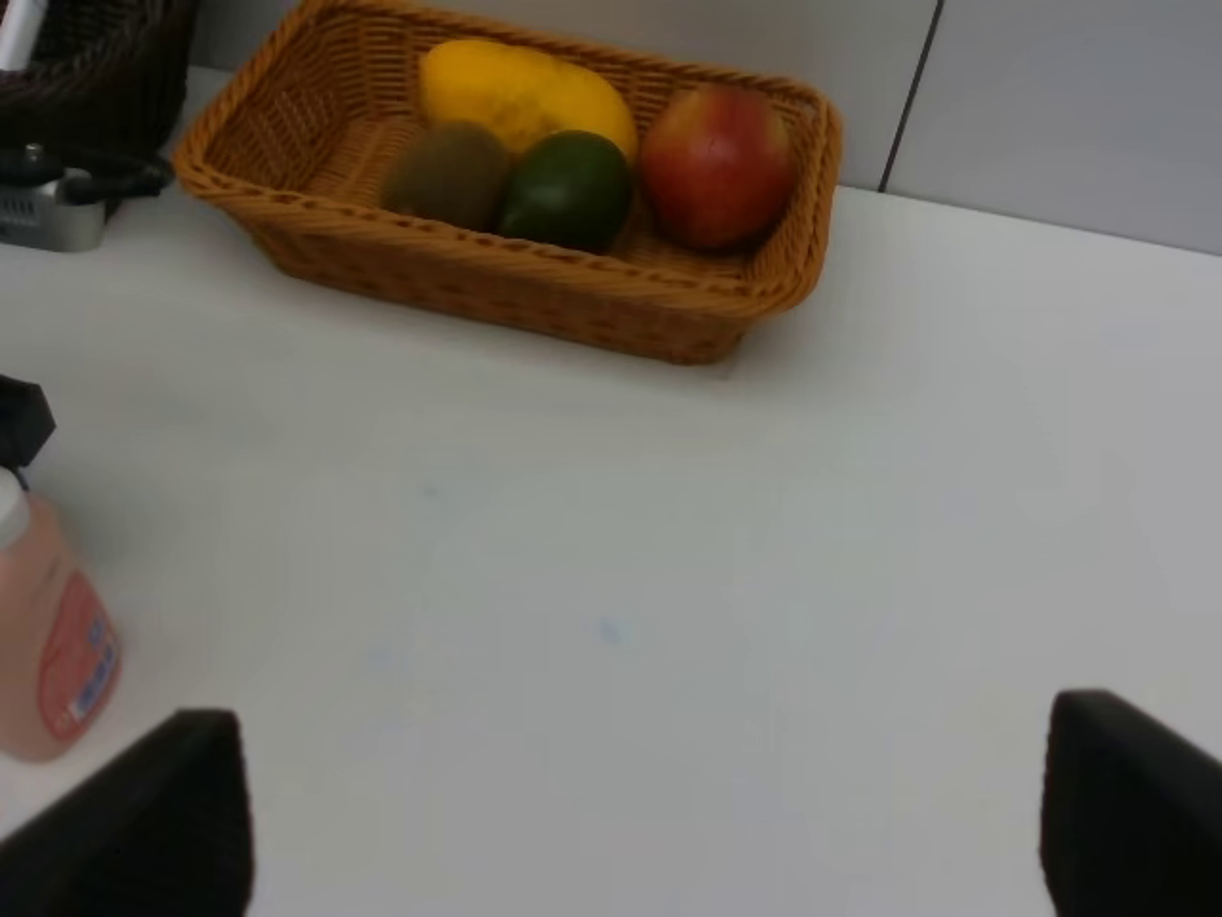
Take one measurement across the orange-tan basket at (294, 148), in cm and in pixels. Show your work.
Physical size ≈ 30.1 cm
Edge pixels: (204, 112), (827, 240)
Size in pixels = √((827 - 204)² + (240 - 112)²) = 636 px
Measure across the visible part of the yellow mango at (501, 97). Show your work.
Physical size ≈ 11.5 cm
Edge pixels: (421, 82), (633, 122)
Size in pixels = √((633 - 421)² + (122 - 82)²) = 216 px
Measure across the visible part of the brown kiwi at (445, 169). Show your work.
Physical size ≈ 5.1 cm
Edge pixels: (398, 159), (502, 183)
Size in pixels = √((502 - 398)² + (183 - 159)²) = 107 px
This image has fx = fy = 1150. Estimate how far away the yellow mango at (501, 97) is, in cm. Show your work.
Distance from the camera = focal length · physical size / size in pixels = 1150 · 11.5 / 216 = 61.2 cm
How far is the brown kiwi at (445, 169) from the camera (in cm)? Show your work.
Distance from the camera = focal length · physical size / size in pixels = 1150 · 5.1 / 107 = 54.8 cm
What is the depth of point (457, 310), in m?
0.56
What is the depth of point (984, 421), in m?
0.56
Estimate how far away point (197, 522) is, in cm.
46.9
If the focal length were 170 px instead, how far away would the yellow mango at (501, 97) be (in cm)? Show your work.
Distance from the camera = focal length · physical size / size in pixels = 170 · 11.5 / 216 = 9.1 cm
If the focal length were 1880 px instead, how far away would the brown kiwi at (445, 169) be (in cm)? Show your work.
Distance from the camera = focal length · physical size / size in pixels = 1880 · 5.1 / 107 = 89.6 cm
